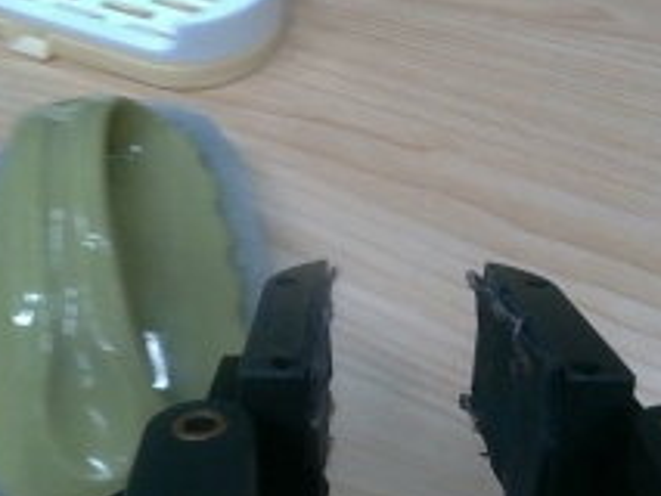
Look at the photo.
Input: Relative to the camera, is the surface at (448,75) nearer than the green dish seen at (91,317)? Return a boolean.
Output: False
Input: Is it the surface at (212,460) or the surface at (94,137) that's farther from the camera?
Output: Looking at the surface at (212,460) and the surface at (94,137), the one further back is the surface at (94,137).
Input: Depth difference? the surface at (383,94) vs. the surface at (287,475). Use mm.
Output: The depth gap between the surface at (287,475) and the farther surface at (383,94) is 162 millimetres.
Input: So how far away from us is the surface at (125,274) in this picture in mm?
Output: From the look of it, the surface at (125,274) is 150 millimetres from the camera.
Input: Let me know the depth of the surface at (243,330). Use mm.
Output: Measured from the camera, the surface at (243,330) is 159 millimetres away.
